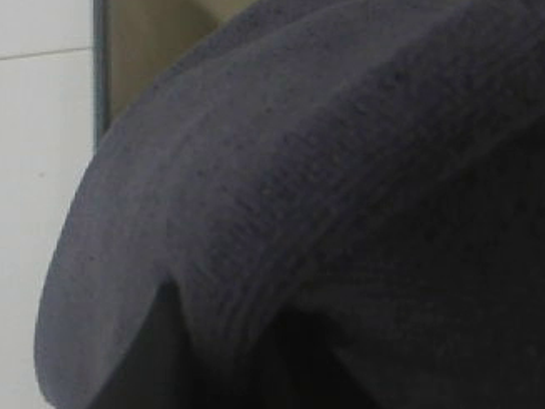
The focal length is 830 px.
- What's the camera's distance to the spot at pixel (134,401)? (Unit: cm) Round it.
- 9 centimeters.
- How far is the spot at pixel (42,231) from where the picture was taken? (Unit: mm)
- 515 millimeters.
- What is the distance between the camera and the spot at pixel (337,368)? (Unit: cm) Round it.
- 9 centimeters.
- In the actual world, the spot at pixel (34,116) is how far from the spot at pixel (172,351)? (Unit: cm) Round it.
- 47 centimeters.
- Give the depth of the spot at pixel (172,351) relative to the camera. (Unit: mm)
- 96 millimeters.
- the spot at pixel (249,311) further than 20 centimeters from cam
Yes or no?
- No.
